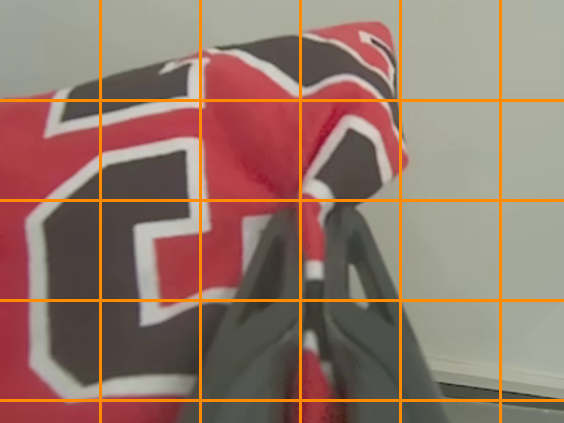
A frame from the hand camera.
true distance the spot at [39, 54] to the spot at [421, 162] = 9.4 inches
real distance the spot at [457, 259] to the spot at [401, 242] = 2.2 inches
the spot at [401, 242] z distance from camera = 18.7 inches
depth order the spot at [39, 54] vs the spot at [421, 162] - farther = The spot at [421, 162]
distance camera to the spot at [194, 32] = 13.7 inches
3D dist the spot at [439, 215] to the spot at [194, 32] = 8.7 inches
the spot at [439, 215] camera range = 18.1 inches
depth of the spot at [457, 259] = 19.5 inches
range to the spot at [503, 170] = 17.0 inches
